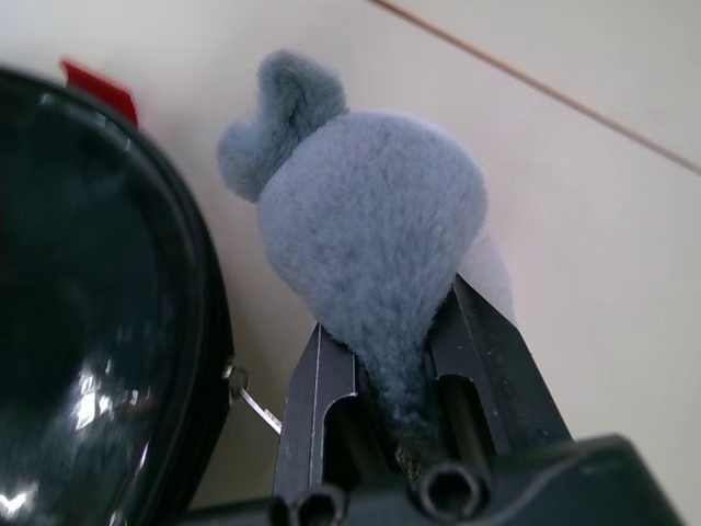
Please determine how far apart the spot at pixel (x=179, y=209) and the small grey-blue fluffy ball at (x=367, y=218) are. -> 2.6 in
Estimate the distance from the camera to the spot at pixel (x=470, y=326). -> 2.6 in
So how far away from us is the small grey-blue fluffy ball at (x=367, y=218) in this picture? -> 2.8 in
